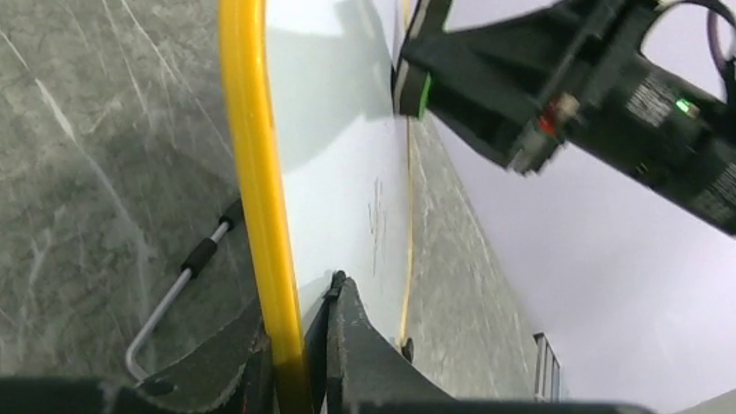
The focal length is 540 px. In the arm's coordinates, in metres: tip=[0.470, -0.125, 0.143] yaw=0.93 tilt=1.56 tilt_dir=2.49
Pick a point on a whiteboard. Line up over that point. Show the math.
Whiteboard: pixel (327, 182)
Spot straight below the gripper: (54, 392)
Offset right in the picture ≈ -0.024 m, after correcting for the viewing angle (in raw pixels, the point is right of the landing spot)
Offset up in the picture ≈ 0.007 m
Picture right, in the arm's axes = (cos(yaw), sin(yaw)) = (cos(0.93), sin(0.93)) = (0.598, 0.802)
Picture up, in the arm's axes = (-sin(yaw), cos(yaw)) = (-0.802, 0.598)
Move = offset right * picture right + offset up * picture up = -0.024 * (0.598, 0.802) + 0.007 * (-0.802, 0.598) = (-0.020, -0.015) m
New position = tip + move = (0.470, -0.125) + (-0.020, -0.015) = (0.450, -0.140) m
Length of the move = sqrt((-0.020)^2 + (-0.015)^2) = 0.025 m
Lined up before moving (within 0.02 m)? 0.025 >= 0.02, so no
